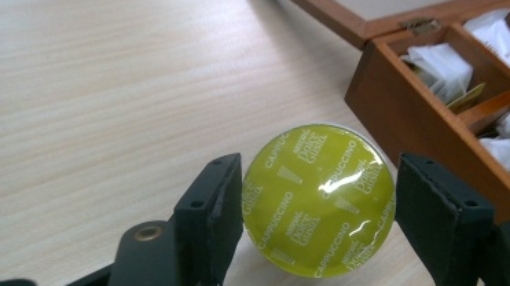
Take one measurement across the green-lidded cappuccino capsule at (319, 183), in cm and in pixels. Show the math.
Real size ≈ 5.0 cm
Opposite edges: (319, 124), (319, 277)
Size in pixels = 277 - 124 = 153 px
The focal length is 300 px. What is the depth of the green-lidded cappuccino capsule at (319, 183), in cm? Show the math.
Distance from the camera = focal length * real size / size in pixels = 300 * 5.0 / 153 = 9.8 cm
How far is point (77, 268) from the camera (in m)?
0.131
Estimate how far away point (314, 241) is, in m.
0.093
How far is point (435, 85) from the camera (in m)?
0.163
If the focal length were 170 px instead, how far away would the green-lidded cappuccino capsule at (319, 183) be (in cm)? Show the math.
Distance from the camera = focal length * real size / size in pixels = 170 * 5.0 / 153 = 5.6 cm
